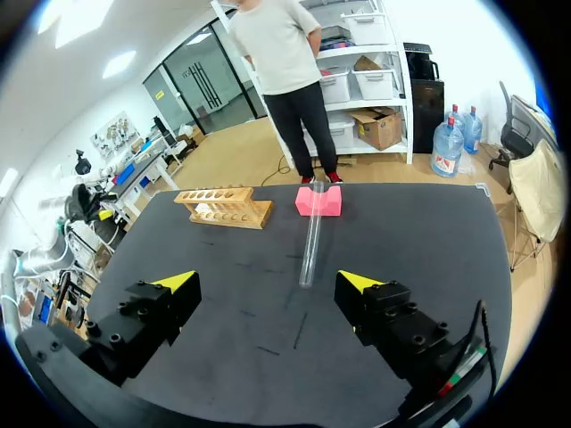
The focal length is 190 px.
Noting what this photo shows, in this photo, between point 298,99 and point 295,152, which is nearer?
point 298,99

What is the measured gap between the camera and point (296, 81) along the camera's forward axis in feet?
2.725

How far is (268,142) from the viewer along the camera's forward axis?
2.424m

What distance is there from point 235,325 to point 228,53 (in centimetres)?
371.0

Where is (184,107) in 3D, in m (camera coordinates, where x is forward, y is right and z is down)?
(3.611, -2.099, -2.364)

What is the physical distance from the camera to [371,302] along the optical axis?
6.4cm

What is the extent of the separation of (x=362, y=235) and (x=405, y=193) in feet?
0.442

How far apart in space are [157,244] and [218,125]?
12.822ft

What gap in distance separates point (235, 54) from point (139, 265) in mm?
3468

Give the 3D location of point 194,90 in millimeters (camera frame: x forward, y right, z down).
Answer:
(3197, -1680, -2510)

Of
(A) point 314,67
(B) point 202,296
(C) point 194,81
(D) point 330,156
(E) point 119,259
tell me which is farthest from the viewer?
(C) point 194,81

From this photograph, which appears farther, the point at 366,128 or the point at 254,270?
the point at 366,128

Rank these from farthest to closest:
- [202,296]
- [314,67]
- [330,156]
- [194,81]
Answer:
1. [194,81]
2. [330,156]
3. [314,67]
4. [202,296]

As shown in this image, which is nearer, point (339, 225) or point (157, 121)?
point (339, 225)

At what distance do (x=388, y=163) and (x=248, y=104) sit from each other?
288.0cm

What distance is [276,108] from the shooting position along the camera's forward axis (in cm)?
101.1

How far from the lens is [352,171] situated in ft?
4.763

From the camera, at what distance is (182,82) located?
307.0 centimetres

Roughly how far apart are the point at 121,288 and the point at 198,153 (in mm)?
3252

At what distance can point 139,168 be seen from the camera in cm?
158.9

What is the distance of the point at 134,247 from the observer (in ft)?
1.754

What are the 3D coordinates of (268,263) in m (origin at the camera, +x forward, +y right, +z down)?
(0.323, -0.010, 0.098)

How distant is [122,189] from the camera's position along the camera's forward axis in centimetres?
136.0
